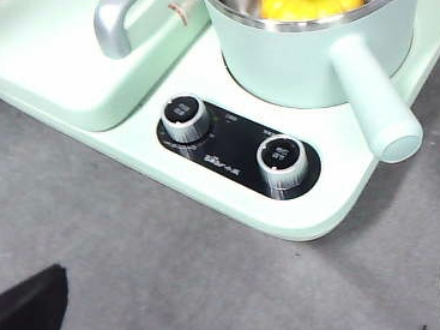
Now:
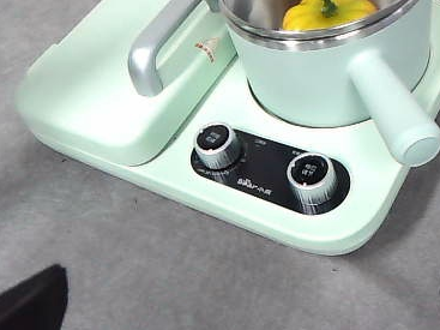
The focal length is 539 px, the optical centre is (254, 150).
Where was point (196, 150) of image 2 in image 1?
[162, 121]
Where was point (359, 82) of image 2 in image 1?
[340, 68]
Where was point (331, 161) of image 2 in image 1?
[303, 145]
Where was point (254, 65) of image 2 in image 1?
[230, 39]
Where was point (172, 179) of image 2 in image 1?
[135, 149]
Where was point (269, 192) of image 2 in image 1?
[237, 172]
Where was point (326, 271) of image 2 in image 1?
[289, 256]
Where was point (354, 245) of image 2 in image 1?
[319, 233]
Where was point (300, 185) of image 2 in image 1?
[269, 168]
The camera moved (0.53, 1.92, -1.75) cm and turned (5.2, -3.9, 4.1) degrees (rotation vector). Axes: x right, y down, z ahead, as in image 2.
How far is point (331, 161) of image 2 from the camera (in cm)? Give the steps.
In image 1: (303, 145)
Lens distortion: small
Corrected for the turn = (303, 145) rotated by (-5.2, 3.9, -4.1) degrees = (342, 189)
Parallax in y = 189 − 161 = 28 px
Pixels from centre = 189 − 150 = 39 px
Depth = (focal length × move down − pixels from centre × move ahead) ÷ parallax = (539 × 1.92 − 39 × (-1.75)) ÷ 28 = (1034.88 − (-68.25)) ÷ 28 = 1103.13 ÷ 28 = 39.4 cm
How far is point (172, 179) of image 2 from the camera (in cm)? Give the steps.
In image 1: (135, 149)
Lens distortion: small
Corrected for the turn = (135, 149) rotated by (-5.2, 3.9, -4.1) degrees = (174, 205)
Parallax in y = 205 − 179 = 26 px
Pixels from centre = 205 − 150 = 55 px
Depth = (focal length × move down − pixels from centre × move ahead) ÷ parallax = (539 × 1.92 − 55 × (-1.75)) ÷ 26 = (1034.88 − (-96.25)) ÷ 26 = 1131.13 ÷ 26 = 43.5 cm
